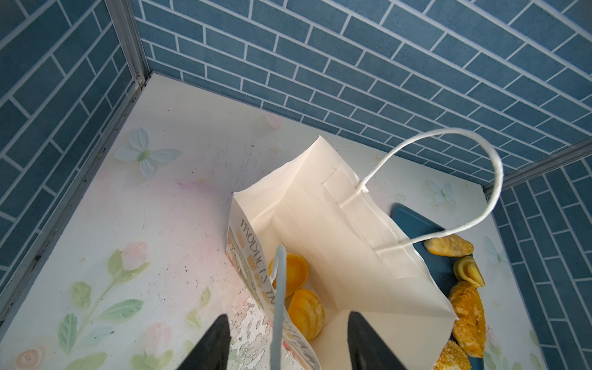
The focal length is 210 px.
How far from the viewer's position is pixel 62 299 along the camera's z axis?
1.013 ft

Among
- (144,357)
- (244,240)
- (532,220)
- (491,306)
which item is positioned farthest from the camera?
(532,220)

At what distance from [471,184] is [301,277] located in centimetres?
76.8

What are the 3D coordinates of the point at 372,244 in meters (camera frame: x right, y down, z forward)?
(0.090, 0.044, 0.223)

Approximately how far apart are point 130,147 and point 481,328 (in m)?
0.84

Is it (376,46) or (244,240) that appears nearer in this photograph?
(244,240)

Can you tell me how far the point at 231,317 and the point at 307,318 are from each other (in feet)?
0.50

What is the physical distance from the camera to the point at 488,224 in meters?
0.69

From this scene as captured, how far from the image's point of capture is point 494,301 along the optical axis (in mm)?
570

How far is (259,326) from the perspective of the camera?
1.220 ft

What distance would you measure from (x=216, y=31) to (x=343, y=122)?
385mm

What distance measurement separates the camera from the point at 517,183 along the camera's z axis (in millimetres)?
724

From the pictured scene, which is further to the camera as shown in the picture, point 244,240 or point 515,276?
point 515,276

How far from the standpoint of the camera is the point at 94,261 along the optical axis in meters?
0.34

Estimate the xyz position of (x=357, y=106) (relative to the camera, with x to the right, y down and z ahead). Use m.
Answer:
(0.189, -0.244, 0.571)

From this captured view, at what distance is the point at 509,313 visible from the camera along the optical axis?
1.870 feet

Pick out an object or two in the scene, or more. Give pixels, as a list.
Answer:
- cord handle (279, 304)

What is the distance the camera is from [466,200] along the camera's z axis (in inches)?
27.86
